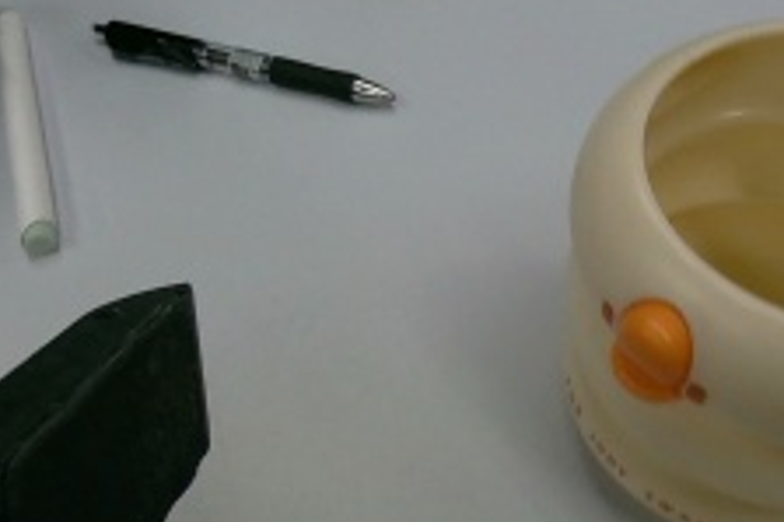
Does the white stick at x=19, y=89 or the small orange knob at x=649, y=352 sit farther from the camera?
Looks like the white stick.
